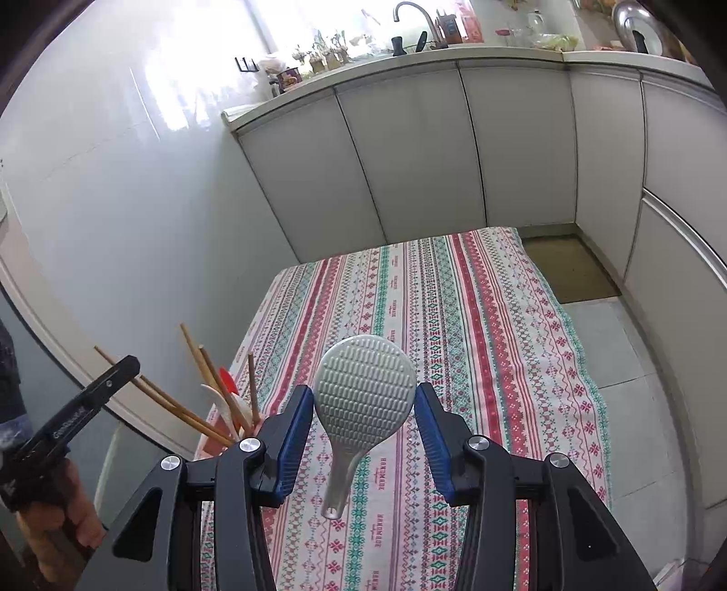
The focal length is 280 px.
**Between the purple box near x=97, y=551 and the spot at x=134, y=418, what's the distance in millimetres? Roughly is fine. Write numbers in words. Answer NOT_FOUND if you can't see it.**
NOT_FOUND

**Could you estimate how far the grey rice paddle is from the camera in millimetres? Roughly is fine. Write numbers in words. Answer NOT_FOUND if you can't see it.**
one hundred sixteen millimetres

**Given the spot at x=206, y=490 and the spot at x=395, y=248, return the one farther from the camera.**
the spot at x=395, y=248

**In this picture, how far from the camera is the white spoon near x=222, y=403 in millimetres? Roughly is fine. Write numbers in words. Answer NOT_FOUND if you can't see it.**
two hundred seventy-three millimetres

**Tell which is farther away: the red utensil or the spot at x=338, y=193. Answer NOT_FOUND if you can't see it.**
the spot at x=338, y=193

